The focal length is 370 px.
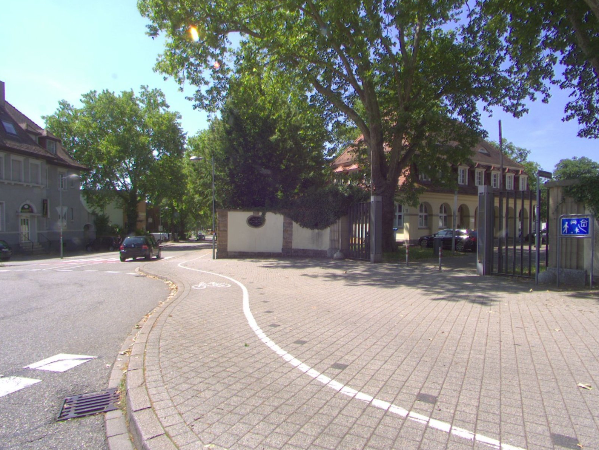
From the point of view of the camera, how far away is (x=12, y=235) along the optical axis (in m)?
30.3

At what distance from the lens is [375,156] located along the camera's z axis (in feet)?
65.8

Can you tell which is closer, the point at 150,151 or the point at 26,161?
the point at 26,161

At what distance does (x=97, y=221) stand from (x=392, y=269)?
3897cm

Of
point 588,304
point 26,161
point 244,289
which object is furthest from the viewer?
point 26,161

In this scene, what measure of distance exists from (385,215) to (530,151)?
35.4m

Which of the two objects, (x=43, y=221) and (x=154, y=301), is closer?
(x=154, y=301)

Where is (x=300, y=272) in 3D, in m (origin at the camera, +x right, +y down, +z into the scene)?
(0.05, 1.69, 13.59)

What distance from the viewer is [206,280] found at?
11.3m

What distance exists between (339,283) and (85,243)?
40379mm

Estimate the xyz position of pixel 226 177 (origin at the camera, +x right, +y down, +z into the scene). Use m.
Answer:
(-4.78, -3.00, 24.39)

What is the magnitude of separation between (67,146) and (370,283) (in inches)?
1783

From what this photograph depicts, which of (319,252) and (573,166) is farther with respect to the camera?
(573,166)

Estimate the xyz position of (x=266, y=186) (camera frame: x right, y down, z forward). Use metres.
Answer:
(-2.06, -2.29, 22.84)

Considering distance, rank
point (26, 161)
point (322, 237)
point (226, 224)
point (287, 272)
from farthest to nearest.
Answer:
point (26, 161) > point (226, 224) > point (322, 237) > point (287, 272)

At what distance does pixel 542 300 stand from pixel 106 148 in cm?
4303

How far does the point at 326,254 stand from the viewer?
19.8 metres

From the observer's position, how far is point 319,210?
19.9 metres

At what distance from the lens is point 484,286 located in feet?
34.1

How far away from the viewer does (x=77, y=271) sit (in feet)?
50.9

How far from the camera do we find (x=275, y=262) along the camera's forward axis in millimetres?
17834

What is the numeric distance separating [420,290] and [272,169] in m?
15.1

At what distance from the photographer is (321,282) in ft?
36.7
